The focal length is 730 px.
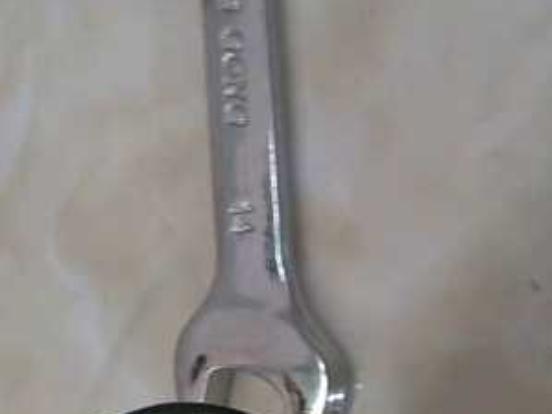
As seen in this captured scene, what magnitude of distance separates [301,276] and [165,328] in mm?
30

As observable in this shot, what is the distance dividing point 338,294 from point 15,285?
7.4cm

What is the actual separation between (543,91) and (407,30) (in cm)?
2.3

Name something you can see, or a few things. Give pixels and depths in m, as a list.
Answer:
- steel wrench [240, 122]: 0.120 m

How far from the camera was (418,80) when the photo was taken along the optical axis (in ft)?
0.355

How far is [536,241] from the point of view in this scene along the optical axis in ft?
0.324

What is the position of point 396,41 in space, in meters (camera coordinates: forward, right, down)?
(0.110, 0.018, -0.025)

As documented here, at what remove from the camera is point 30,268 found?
0.491 feet

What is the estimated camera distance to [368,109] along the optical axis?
0.368 ft

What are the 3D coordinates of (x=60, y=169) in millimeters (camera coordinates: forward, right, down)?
(146, -42, -7)

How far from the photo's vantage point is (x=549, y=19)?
0.323 ft

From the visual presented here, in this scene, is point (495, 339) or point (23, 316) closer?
point (495, 339)

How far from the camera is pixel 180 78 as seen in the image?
0.131 m

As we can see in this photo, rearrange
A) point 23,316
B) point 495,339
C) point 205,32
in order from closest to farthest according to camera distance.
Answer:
point 495,339
point 205,32
point 23,316

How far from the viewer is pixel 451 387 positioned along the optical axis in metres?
0.104

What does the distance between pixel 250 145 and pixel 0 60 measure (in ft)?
0.220

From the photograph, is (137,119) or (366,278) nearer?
(366,278)

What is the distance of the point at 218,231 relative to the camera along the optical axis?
12.1cm
